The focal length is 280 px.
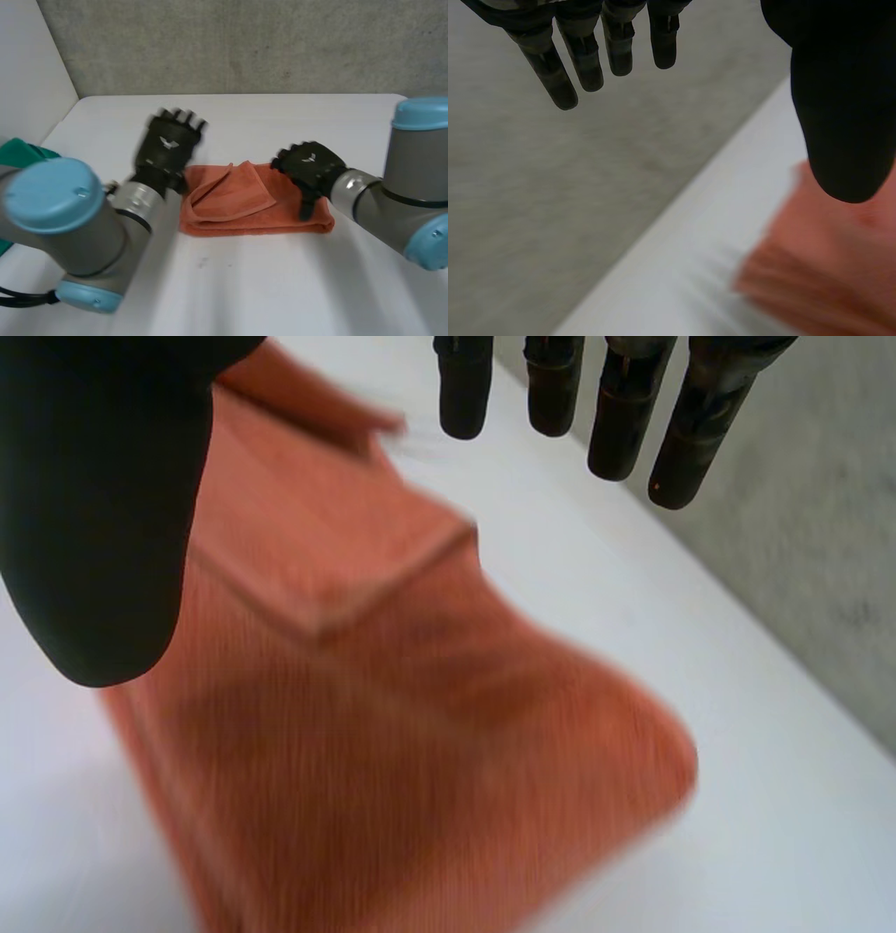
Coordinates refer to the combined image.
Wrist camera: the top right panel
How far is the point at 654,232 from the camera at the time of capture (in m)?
0.645

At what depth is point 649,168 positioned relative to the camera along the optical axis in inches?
27.04

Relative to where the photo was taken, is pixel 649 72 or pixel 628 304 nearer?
pixel 628 304

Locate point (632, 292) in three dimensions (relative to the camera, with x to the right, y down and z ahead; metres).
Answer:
(-0.071, 0.217, 0.486)

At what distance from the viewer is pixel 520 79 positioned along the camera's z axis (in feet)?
1.967

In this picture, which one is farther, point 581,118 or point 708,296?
point 581,118

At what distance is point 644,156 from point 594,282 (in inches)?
12.56

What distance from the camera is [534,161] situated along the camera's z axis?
0.604 meters

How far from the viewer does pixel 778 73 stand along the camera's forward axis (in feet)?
2.704

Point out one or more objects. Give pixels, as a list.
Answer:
- orange cloth [826,266]

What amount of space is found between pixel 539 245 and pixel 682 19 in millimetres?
663

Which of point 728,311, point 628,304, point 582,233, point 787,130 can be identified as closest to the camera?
point 728,311

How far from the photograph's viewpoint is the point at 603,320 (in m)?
0.479

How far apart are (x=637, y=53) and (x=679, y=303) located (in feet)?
1.899

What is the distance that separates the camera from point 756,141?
0.620m

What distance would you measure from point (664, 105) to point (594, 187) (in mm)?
268

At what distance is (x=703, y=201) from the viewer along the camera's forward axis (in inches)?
22.67

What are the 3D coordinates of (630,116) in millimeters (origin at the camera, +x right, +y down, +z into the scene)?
(-104, -132, 676)
